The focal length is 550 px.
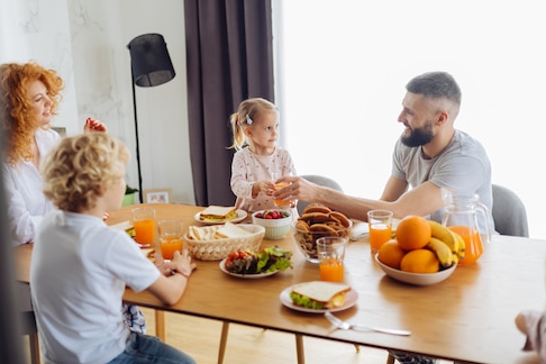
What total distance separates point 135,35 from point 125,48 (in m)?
0.14

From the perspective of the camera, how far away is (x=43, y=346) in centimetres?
152

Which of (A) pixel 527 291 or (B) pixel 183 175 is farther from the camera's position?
(B) pixel 183 175

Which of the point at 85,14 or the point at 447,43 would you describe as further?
the point at 85,14

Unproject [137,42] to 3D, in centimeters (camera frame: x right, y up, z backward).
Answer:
(-94, 97, -379)

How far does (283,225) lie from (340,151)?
185 centimetres

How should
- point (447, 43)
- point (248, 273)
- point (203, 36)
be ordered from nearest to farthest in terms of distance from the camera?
1. point (248, 273)
2. point (447, 43)
3. point (203, 36)

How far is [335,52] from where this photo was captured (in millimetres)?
3640

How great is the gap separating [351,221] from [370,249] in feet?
0.52

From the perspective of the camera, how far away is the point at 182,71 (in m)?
4.23

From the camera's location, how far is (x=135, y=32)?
4352 millimetres

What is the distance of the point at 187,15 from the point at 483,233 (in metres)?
2.82

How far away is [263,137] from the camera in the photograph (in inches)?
107

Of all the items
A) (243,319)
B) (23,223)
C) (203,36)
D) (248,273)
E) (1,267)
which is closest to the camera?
(1,267)

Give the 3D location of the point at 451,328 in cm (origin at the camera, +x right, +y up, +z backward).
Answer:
(42, -34, -129)

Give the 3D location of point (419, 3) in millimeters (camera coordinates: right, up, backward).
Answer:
(897, 1089, -3300)

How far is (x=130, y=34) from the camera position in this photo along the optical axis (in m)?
4.38

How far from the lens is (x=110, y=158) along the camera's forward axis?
1502 mm

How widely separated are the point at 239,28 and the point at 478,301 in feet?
9.29

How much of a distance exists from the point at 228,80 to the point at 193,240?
7.66 ft

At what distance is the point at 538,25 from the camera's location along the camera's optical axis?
301 cm

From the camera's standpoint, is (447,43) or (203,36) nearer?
(447,43)

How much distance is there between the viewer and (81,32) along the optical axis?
4.05 m
